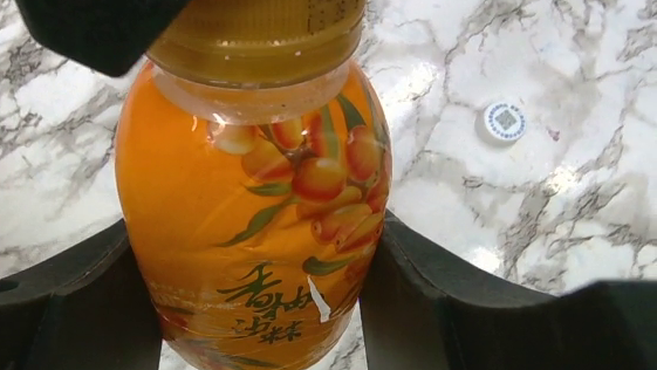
**If the camera image is displayed rotated a half-turn, which side, right or left, would the white cap at pixel (501, 122) be on relative to the bottle at pixel (254, 156)?
(A) left
(B) right**
A

**Does nudging the bottle at pixel (254, 156) on its right side, as the camera sees it, move it closer or farther, relative to the white cap at pixel (501, 122)?
(A) farther
(B) closer**
A

**Is the sign of range_to(the bottle at pixel (254, 156)) minus range_to(the white cap at pixel (501, 122)) positive or negative?
(A) positive
(B) negative**
B

**Were the two exactly the same model, which would appear tinier in this gripper's view, the bottle at pixel (254, 156) or the white cap at pixel (501, 122)?
(A) the white cap
(B) the bottle**
A

